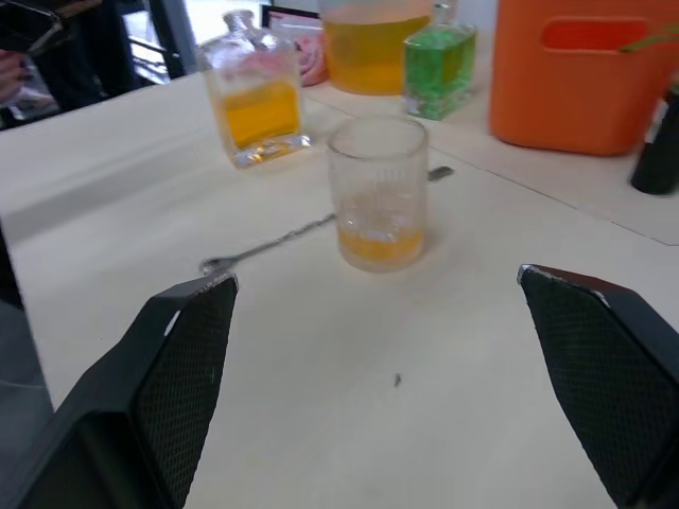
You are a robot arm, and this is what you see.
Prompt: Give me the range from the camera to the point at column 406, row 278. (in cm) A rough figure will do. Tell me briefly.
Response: It's roughly 31 cm from the lens.

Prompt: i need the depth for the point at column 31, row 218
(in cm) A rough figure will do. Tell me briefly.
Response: The camera is 40 cm from the point at column 31, row 218.

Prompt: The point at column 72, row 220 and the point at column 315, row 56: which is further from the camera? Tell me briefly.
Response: The point at column 315, row 56 is further away.

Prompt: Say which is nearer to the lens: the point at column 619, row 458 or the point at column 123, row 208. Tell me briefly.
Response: The closer one is the point at column 619, row 458.

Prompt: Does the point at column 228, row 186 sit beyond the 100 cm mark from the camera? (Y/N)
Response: N

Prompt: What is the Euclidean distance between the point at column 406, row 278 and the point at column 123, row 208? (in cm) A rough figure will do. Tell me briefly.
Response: Roughly 28 cm in a straight line.

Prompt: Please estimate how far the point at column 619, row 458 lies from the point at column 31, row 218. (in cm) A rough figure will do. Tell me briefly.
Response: Around 48 cm, point to point.

